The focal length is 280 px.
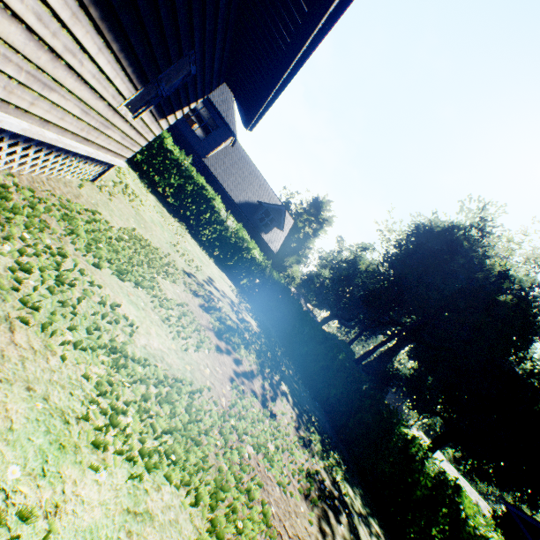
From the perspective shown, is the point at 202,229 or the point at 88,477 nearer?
the point at 88,477

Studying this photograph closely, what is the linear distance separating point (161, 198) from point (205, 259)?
473 cm

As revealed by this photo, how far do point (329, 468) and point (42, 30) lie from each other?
8.91m

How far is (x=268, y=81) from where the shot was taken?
16.7 feet

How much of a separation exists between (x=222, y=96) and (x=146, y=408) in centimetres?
2712

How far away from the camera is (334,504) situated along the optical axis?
5606 mm

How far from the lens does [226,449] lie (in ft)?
12.2

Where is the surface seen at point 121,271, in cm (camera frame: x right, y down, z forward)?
(-243, 2, 466)

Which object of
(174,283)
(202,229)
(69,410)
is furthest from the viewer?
(202,229)

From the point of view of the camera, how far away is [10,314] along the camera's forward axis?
2.51m

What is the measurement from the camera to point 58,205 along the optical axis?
4.84m

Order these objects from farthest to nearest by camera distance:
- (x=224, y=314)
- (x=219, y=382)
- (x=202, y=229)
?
(x=202, y=229), (x=224, y=314), (x=219, y=382)

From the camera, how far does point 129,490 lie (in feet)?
7.68

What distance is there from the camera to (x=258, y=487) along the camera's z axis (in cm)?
371

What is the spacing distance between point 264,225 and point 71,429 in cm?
3354

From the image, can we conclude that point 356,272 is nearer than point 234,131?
No

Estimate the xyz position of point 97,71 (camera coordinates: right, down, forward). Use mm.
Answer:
(-2110, -2425, 3499)

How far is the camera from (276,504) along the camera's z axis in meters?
3.96

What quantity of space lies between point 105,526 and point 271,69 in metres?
6.24

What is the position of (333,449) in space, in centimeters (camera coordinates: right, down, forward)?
(190, 539, 842)

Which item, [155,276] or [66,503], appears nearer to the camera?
[66,503]

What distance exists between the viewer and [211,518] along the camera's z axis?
107 inches

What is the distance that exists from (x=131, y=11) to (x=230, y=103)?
25.2 meters
